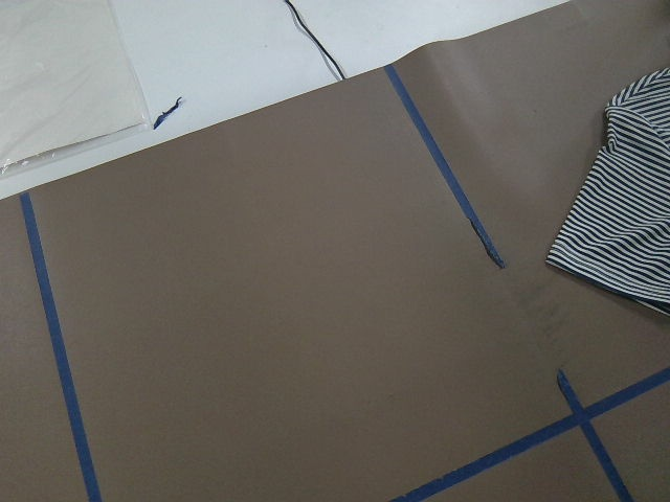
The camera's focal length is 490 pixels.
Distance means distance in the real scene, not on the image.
Question: distance the spot at (443, 419) and the spot at (259, 190)
Answer: Looks like 10.9 inches.

Question: Need to know the nearer one: the spot at (443, 419) or the spot at (259, 190).
Answer: Going with the spot at (443, 419).

Question: I want to know how far the spot at (476, 478) is from the camera.
Answer: Around 15.9 inches.

Question: how far is it the spot at (645, 180) to the spot at (409, 305)
Answer: approx 11.0 inches

Question: Find the distance between the spot at (476, 478) and the spot at (58, 325).
Answer: It comes to 15.5 inches.

Question: What's the camera's distance to the spot at (409, 305)?
Answer: 17.8 inches.

